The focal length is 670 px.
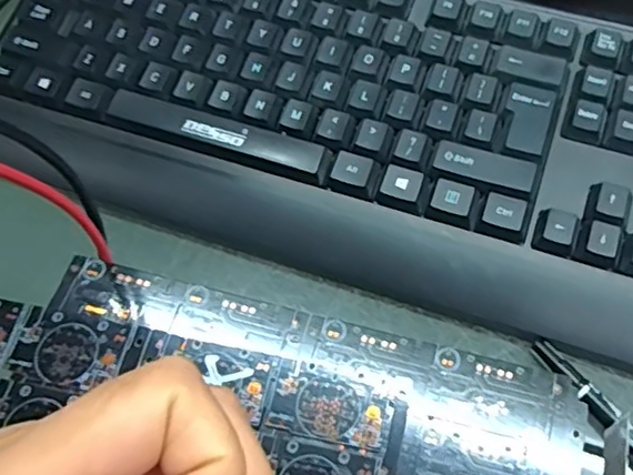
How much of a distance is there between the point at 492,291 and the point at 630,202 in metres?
0.07

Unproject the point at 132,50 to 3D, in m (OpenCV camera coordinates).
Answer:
(-0.093, -0.097, 0.348)

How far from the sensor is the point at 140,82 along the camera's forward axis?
342 mm

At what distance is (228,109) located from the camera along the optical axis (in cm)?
33.0

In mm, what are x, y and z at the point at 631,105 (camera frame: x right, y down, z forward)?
(148, -62, 300)

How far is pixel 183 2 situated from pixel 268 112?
0.267 ft

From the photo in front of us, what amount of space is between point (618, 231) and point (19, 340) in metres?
0.24

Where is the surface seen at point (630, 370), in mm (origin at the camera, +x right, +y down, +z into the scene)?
(139, 58, 287)

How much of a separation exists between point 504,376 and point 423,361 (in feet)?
0.08

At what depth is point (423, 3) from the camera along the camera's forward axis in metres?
0.34

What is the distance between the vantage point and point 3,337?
22.4cm

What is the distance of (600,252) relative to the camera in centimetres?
28.2

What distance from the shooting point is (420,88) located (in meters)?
0.32

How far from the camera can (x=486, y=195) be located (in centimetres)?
29.7

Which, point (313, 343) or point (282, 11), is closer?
point (313, 343)

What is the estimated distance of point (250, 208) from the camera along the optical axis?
1.088ft

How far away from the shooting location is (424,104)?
315 millimetres

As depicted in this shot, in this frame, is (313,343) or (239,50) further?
(239,50)

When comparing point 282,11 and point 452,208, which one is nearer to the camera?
point 452,208

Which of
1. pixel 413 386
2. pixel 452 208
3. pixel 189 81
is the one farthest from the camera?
pixel 189 81

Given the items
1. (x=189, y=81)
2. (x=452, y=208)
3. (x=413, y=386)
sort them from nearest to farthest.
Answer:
(x=413, y=386) → (x=452, y=208) → (x=189, y=81)

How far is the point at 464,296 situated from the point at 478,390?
9.9cm

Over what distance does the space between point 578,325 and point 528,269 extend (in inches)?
1.29
